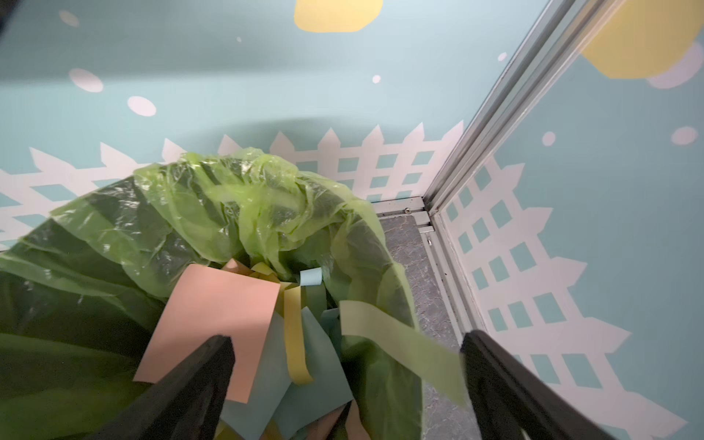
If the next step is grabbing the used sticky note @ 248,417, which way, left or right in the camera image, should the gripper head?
Left
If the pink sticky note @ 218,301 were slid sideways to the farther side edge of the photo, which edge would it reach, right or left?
Right
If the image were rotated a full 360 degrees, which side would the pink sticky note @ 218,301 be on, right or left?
Left
